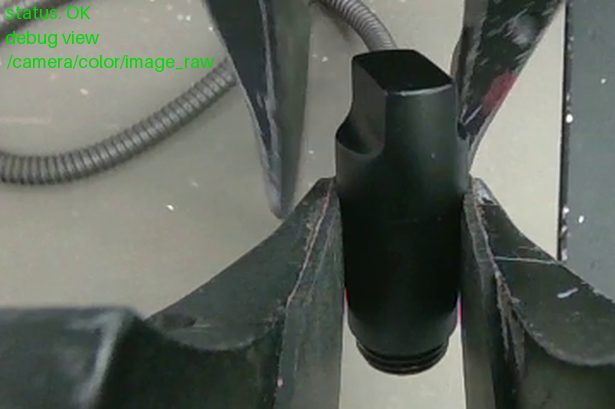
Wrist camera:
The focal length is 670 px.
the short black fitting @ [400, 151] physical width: 0.022m
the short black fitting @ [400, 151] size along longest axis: 0.065m
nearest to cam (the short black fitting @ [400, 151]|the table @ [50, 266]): the short black fitting
